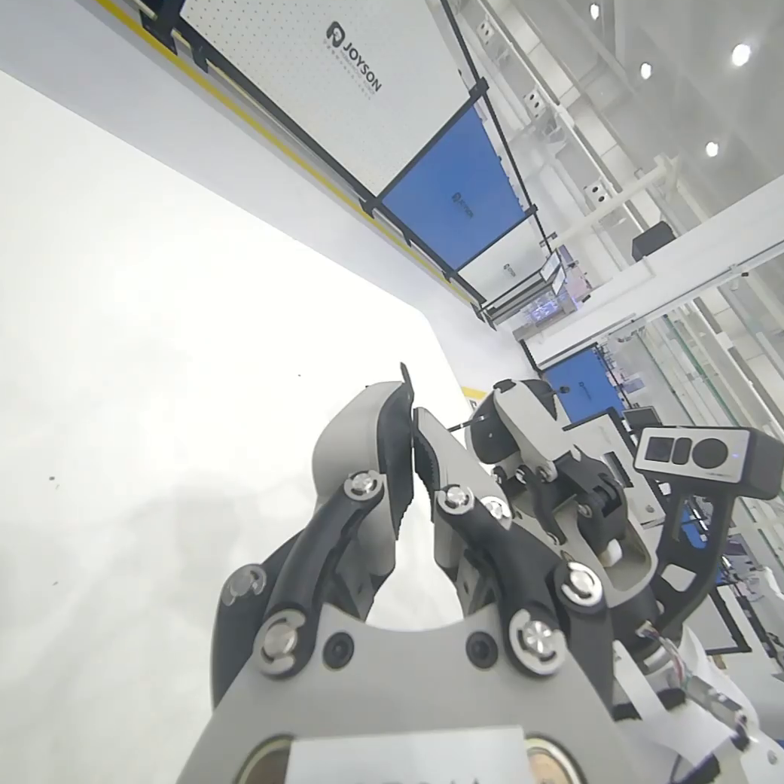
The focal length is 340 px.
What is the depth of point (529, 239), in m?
2.998
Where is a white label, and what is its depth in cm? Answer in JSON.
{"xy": [467, 755], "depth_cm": 4.7}
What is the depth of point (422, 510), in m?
0.411
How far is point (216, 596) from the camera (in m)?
0.203
